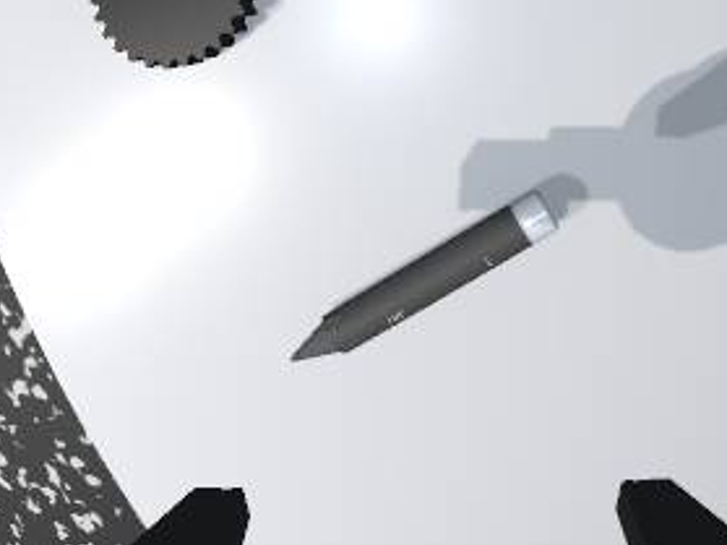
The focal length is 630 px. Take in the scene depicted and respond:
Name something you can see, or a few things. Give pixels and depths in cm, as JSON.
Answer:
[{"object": "marker", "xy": [431, 277], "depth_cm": 20.2}]

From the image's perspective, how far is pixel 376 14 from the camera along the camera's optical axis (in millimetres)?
186

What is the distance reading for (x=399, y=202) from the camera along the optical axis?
209 millimetres

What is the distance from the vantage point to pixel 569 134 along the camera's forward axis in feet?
0.637

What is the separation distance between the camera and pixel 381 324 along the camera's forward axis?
210mm

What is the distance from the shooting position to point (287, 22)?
18.9cm

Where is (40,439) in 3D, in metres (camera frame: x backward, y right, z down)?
(-0.270, -0.157, 0.080)

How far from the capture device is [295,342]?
0.766 feet

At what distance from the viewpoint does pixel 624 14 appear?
0.177 m

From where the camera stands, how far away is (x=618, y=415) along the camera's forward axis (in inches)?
9.25

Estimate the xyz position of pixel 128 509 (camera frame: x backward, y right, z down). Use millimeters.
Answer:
(-281, -118, 116)
